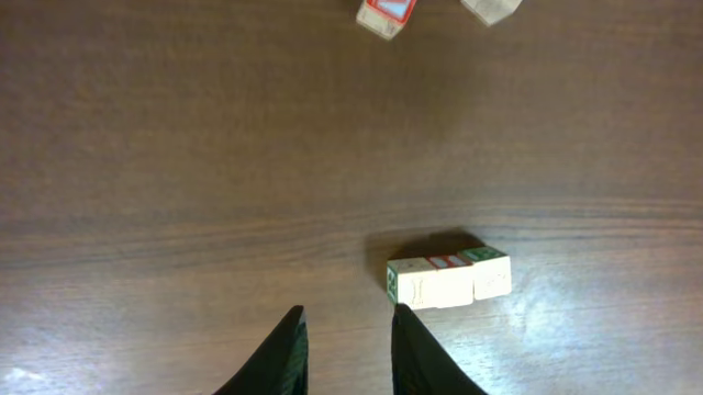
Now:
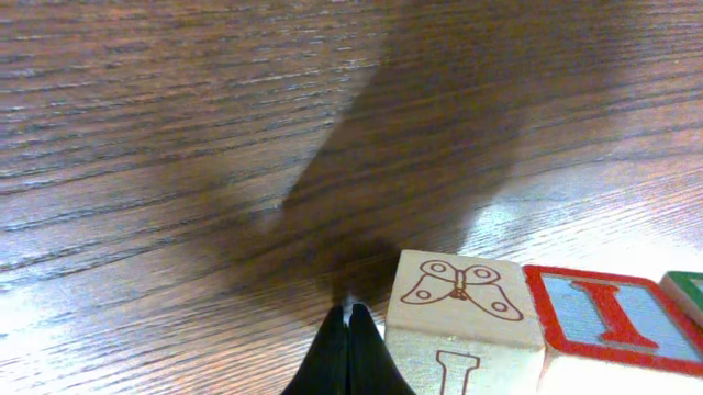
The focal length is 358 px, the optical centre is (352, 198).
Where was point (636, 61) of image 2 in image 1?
[454, 198]
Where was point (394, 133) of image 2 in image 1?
[349, 216]
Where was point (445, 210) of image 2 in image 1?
[370, 246]
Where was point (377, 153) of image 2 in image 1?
[343, 222]
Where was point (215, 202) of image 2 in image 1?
[294, 231]
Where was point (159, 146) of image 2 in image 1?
[282, 214]
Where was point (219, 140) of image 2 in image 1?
[297, 214]
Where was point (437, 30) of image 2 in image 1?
[363, 187]
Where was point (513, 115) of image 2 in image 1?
[396, 214]
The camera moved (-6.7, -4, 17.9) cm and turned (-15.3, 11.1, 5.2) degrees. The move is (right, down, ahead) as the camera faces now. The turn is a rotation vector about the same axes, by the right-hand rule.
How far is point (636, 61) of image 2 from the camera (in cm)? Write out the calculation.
Same point in image 1: (454, 198)
Lens distortion: small
With the camera's turn undone = (454, 198) rotated by (15.3, -11.1, -5.2) degrees = (379, 95)
Parallax in x = 379 − 636 = -257 px
Pixels from centre = 379 − 352 = 27 px
Depth = (focal length × move right − pixels from centre × move ahead) ÷ parallax = (358 × (-6.7) − 27 × 17.9) ÷ (-257) = (-2398.6 − 483.3) ÷ (-257) = -2881.9 ÷ (-257) = 11.2 cm
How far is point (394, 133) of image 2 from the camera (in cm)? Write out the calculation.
Same point in image 1: (349, 216)
Lens distortion: small
With the camera's turn undone = (349, 216) rotated by (15.3, -11.1, -5.2) degrees = (275, 122)
Parallax in x = 275 − 394 = -119 px
Pixels from centre = 275 − 352 = -77 px
Depth = (focal length × move right − pixels from centre × move ahead) ÷ parallax = (358 × (-6.7) − (-77) × 17.9) ÷ (-119) = (-2398.6 − (-1378.3)) ÷ (-119) = -1020.3 ÷ (-119) = 8.6 cm
